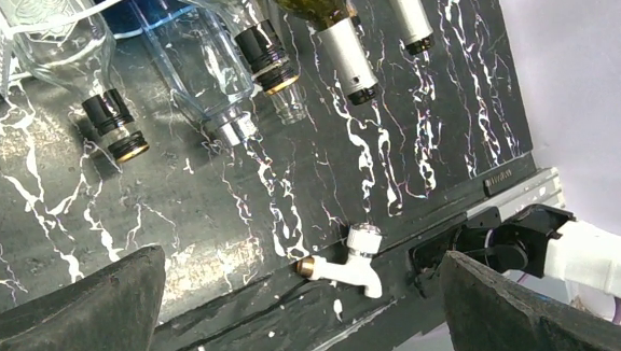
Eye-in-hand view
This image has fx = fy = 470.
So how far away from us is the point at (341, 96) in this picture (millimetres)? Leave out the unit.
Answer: 570
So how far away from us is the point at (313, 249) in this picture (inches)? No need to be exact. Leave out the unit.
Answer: 21
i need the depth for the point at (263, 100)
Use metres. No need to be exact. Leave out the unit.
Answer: 0.51
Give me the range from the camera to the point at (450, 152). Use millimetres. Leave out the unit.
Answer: 674
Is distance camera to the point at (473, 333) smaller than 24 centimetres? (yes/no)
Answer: Yes.
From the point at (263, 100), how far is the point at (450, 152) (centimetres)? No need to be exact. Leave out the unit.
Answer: 30
